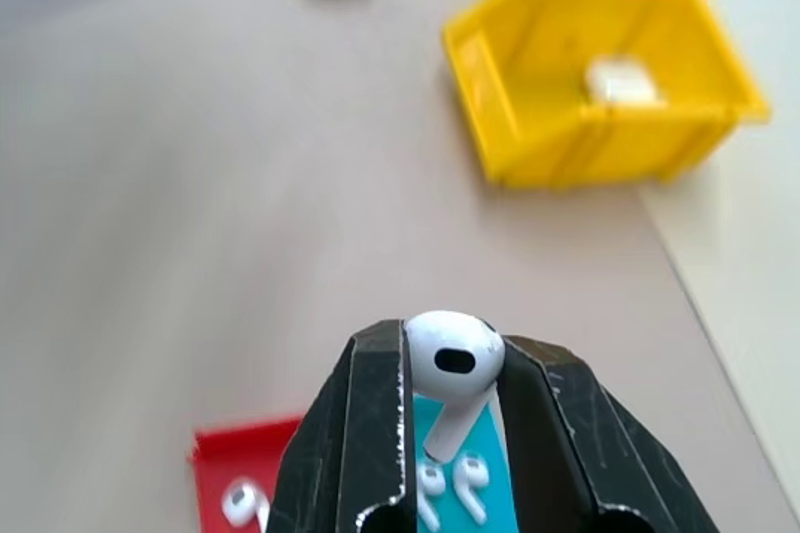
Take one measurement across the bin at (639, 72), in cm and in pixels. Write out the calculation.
True span ≈ 17.4 cm
Opposite edges: (458, 86), (740, 65)
Span in the image = √((740 - 458)² + (86 - 65)²) = 283 px
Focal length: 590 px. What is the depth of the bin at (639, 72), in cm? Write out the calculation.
Depth = focal length · true span / span in the image = 590 · 17.4 / 283 = 36.3 cm
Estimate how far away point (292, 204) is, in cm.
32.9
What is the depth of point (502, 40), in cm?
38.3
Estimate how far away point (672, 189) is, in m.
0.40
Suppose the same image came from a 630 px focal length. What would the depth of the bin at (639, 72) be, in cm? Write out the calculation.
Depth = focal length · true span / span in the image = 630 · 17.4 / 283 = 38.7 cm
